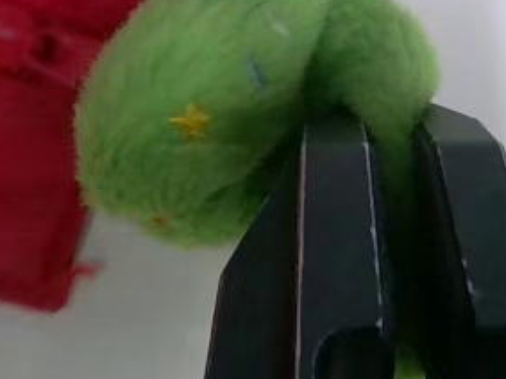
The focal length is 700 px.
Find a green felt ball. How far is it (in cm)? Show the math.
Pixel: (231, 90)
Endpoints: (78, 150), (430, 41)
Span in pixels = √((430 − 78)² + (150 − 41)²) = 368 px
Real span ≈ 4.7 cm
Distance = focal length × real span / span in pixels = 700 × 4.7 / 368 = 8.9 cm
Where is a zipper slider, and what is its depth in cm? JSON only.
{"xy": [9, 38], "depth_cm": 11.6}
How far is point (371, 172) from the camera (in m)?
0.071
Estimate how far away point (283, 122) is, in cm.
8.9
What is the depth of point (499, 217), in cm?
6.7
